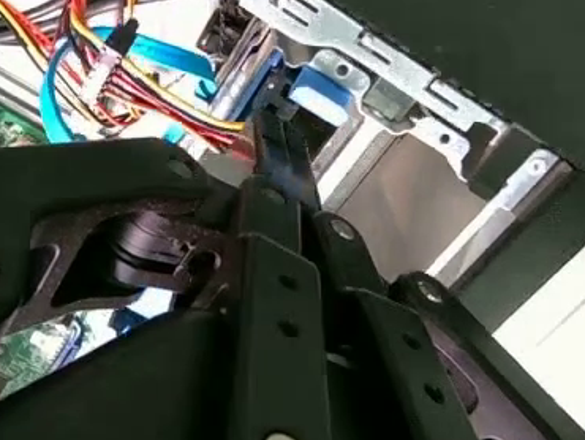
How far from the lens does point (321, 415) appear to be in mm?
74

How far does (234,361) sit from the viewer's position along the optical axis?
0.249 ft

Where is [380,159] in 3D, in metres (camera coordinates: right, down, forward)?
(0.047, -0.034, 0.347)

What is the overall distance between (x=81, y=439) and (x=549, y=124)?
0.461ft

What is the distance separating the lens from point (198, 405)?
75 mm

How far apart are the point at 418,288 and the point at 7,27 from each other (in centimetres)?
22.8

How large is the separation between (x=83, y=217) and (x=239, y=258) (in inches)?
0.97

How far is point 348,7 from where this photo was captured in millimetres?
149

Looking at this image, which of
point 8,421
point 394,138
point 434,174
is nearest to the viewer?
point 8,421

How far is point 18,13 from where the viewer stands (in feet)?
0.795

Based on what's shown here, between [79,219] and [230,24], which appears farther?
[230,24]

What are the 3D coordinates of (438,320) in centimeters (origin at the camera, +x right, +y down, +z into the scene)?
(2.6, 1.8, 11.8)

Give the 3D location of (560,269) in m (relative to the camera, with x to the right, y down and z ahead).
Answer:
(0.075, 0.014, 0.184)

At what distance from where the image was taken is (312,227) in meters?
0.132

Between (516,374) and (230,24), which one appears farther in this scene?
(230,24)

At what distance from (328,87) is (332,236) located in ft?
0.194

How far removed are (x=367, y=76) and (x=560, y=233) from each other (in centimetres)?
6.8

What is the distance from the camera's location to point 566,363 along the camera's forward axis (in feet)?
1.403

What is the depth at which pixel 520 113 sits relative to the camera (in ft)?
0.532

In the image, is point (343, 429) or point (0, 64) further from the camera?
point (0, 64)

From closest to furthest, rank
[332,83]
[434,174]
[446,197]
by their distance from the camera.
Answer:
[332,83]
[446,197]
[434,174]

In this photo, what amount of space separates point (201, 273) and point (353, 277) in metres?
0.028

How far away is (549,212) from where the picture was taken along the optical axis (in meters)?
0.176
